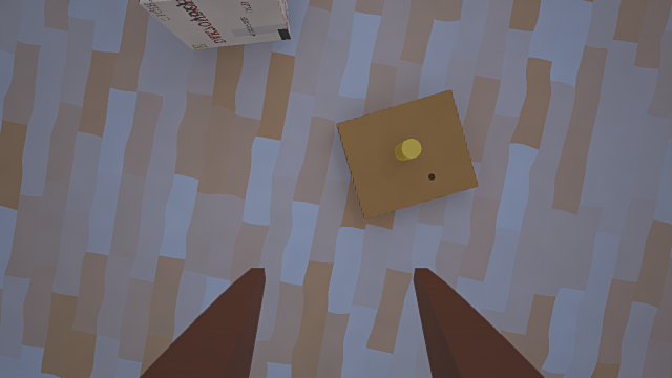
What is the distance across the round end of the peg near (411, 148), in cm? 1
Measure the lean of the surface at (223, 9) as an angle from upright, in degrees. 0
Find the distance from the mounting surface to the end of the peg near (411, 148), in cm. 3
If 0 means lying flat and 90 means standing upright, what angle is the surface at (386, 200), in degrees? 0
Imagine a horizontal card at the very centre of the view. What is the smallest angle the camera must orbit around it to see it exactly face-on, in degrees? 2
